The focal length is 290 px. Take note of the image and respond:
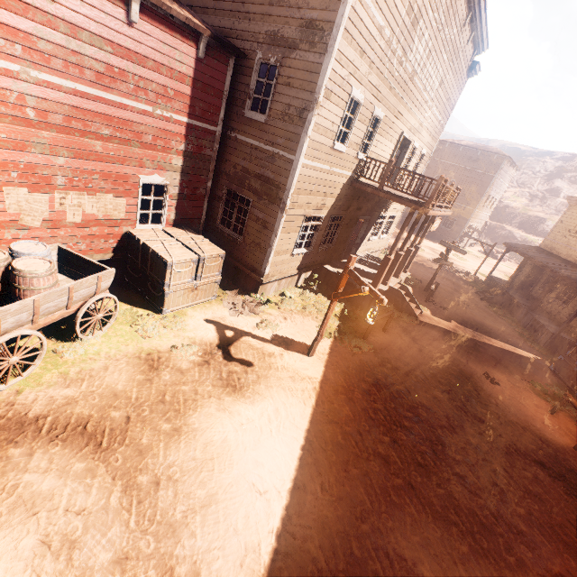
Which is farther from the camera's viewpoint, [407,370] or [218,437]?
[407,370]

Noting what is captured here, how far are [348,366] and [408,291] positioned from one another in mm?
7459

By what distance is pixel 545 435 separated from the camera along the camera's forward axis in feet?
29.6

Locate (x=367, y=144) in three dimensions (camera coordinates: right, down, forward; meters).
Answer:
(3.13, -5.71, 11.45)

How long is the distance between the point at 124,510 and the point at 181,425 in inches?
61.7

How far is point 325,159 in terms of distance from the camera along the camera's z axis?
9438mm

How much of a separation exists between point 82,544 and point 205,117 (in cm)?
979

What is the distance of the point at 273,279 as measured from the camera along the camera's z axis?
34.6 ft

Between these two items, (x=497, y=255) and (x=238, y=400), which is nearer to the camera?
(x=238, y=400)

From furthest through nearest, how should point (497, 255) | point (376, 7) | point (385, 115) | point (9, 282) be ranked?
point (497, 255) → point (385, 115) → point (376, 7) → point (9, 282)

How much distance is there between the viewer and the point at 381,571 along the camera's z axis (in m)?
4.61

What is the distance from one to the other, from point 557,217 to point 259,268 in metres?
62.2

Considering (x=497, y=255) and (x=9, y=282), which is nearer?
(x=9, y=282)

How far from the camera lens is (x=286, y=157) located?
8.63m

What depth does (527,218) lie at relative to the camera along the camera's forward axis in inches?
1969

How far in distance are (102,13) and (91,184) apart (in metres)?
3.48

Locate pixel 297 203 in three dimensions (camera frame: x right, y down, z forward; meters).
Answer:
(0.31, -2.80, 9.49)

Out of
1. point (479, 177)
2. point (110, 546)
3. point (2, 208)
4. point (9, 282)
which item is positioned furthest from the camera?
point (479, 177)

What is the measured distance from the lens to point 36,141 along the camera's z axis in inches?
238

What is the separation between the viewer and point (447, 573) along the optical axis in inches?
192

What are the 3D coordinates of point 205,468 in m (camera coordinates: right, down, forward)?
(-1.49, 3.21, 5.15)

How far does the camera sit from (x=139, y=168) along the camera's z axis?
7.92 metres

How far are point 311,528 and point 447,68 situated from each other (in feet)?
59.9
